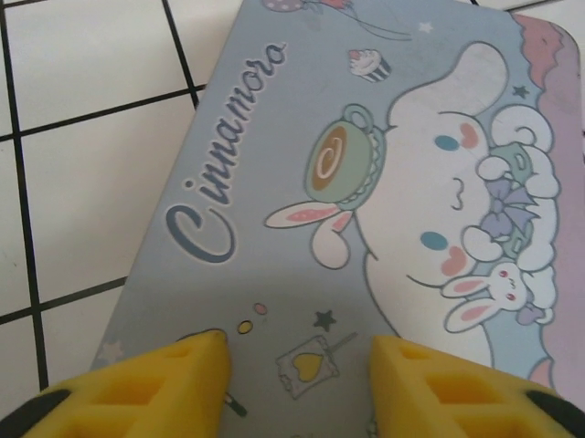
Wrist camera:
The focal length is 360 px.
the surface at (223, 275) depth (from camera) (m): 0.09
the surface at (377, 205) or the surface at (120, 48) farther away: surface at (120, 48)
depth at the surface at (434, 70) (m): 0.12
real distance the surface at (434, 70) to the surface at (223, 275) (m): 0.10
viewer distance to the surface at (543, 195) (m): 0.11
the surface at (580, 359) camera distance (m): 0.09
camera depth of the surface at (412, 242) (m): 0.10
